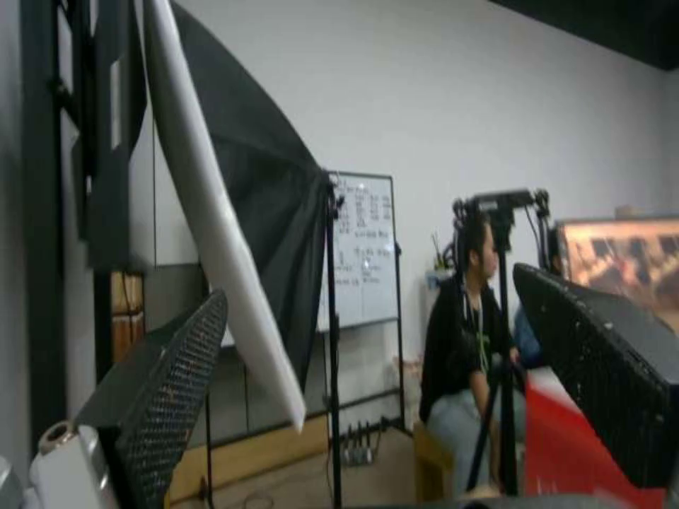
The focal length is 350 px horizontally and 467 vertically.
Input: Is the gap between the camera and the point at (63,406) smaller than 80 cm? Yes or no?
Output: Yes
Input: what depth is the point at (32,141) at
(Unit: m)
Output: 0.526
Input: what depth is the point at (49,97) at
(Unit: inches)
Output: 21.1
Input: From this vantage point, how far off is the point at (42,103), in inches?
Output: 20.9
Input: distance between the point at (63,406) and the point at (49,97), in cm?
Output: 36.5
